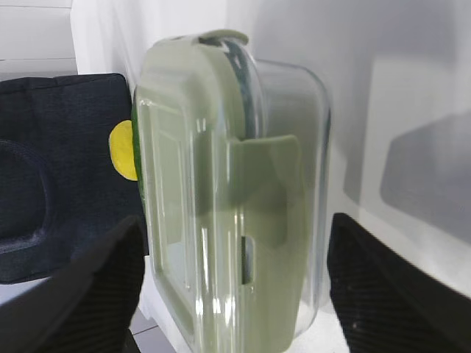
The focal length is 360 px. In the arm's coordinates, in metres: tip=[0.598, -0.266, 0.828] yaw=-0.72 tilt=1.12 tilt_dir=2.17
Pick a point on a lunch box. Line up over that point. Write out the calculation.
Lunch box: at (221, 206)
Where the gripper would land: (233, 239)
Error right in the picture ≈ -0.001 m
Error up in the picture ≈ 0.013 m
Picture right, in the arm's axes = (cos(yaw), sin(yaw)) = (cos(-0.72), sin(-0.72)) = (0.752, -0.659)
Picture up, in the arm's axes = (-sin(yaw), cos(yaw)) = (0.659, 0.752)
Move = error right × picture right + error up × picture up = -0.001 × (0.752, -0.659) + 0.013 × (0.659, 0.752) = (0.008, 0.010) m
New position = tip + move = (0.598, -0.266) + (0.008, 0.010) = (0.606, -0.256) m
Length of the move = √(0.008² + 0.010²) = 0.013 m
Lined up already (within 0.02 m)? 0.013 < 0.02, so yes
